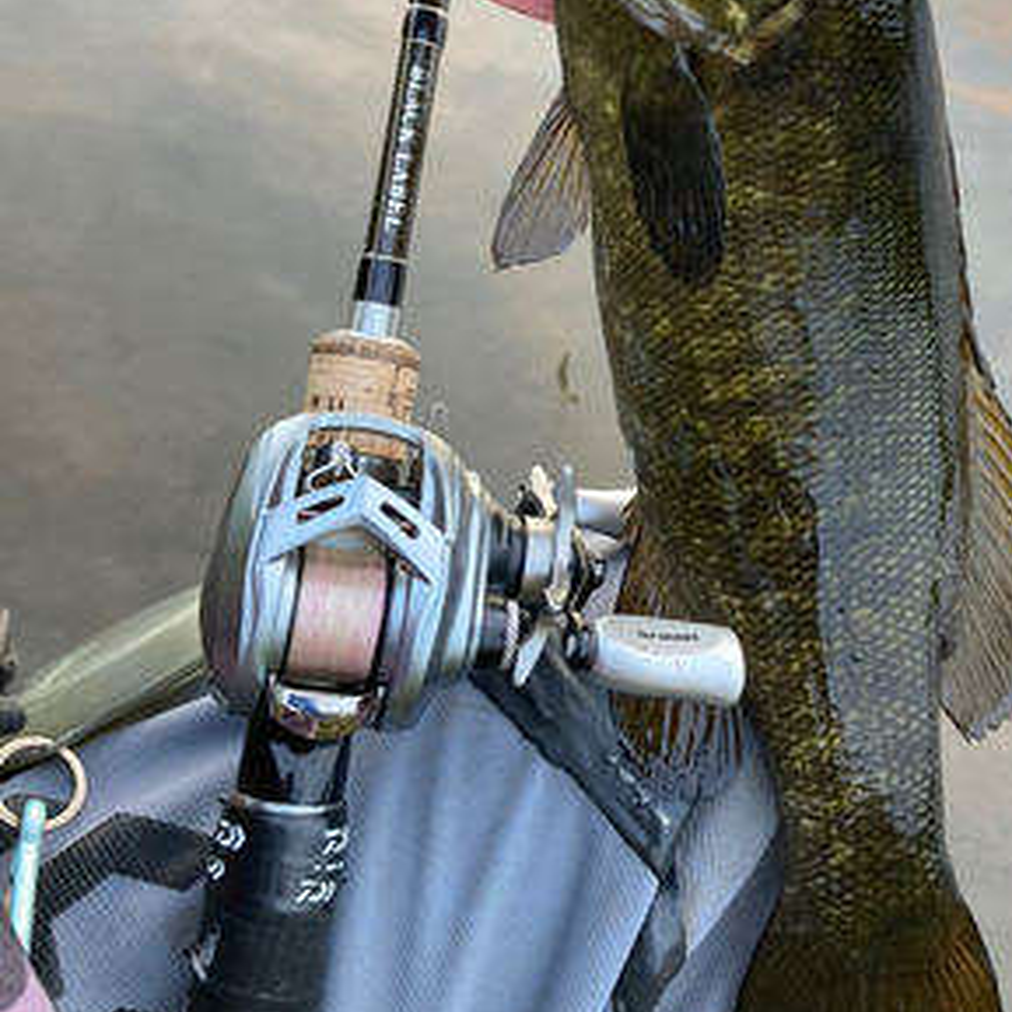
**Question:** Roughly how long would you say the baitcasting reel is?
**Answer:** Approximately 4.7 in.

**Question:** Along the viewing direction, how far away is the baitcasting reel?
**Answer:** Approximately 18.3 in.

